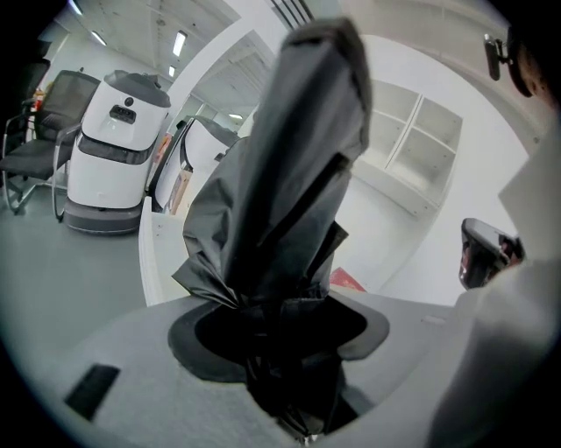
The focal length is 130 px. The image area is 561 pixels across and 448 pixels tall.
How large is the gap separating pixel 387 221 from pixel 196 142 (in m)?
1.39

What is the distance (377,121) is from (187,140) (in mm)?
1311

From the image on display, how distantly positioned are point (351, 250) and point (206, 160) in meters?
1.21

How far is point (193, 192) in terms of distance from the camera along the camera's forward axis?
23.93 inches

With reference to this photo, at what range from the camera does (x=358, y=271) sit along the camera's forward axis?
68.7 centimetres

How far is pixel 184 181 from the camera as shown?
64.3 centimetres

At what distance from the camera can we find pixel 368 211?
69.4 centimetres

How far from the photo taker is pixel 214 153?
91.5 centimetres

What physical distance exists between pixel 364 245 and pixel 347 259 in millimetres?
128

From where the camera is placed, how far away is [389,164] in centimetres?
45.8

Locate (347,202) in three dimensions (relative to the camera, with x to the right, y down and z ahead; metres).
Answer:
(0.415, -0.117, 0.764)

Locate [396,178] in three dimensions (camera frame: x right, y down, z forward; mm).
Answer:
(491, -180, 439)

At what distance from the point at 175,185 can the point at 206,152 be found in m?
0.36

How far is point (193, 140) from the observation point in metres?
0.81

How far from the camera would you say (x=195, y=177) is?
62.3cm

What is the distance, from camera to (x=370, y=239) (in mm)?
676

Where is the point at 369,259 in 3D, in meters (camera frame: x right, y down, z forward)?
(0.518, 0.223, 0.671)
